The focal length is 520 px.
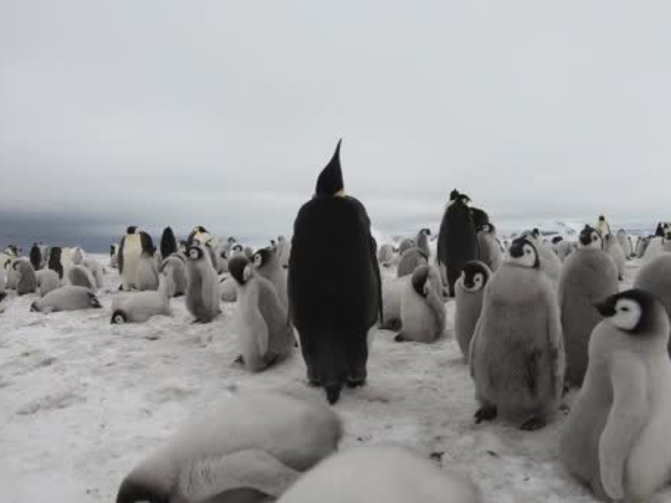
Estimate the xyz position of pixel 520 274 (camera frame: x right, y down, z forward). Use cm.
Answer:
(121, 15, 333)

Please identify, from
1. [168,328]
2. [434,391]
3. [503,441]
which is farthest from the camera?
[168,328]

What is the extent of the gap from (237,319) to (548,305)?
2959mm

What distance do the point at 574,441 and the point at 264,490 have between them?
5.13ft

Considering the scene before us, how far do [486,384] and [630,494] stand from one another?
3.63 ft

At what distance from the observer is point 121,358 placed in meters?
5.46

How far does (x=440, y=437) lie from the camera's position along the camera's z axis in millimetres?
3225

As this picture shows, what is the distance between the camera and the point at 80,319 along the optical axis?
26.6 feet

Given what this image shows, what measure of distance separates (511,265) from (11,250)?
81.6 ft

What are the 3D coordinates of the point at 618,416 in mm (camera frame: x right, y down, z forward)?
(1314, 768, 2334)

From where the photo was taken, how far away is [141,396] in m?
4.17

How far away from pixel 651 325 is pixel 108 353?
514cm

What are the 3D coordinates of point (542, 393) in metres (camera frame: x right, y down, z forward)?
(1.31, 0.90, 3.21)

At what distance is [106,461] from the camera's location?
3.10m

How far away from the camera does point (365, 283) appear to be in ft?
14.0

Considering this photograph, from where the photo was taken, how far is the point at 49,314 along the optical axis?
9005mm

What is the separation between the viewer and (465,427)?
11.0 ft

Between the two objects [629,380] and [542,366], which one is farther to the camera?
[542,366]

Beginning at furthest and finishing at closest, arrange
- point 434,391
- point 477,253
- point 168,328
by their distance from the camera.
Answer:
point 477,253
point 168,328
point 434,391

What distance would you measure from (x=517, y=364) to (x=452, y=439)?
2.04ft

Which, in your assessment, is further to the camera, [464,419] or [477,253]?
[477,253]

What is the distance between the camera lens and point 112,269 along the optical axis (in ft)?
71.4
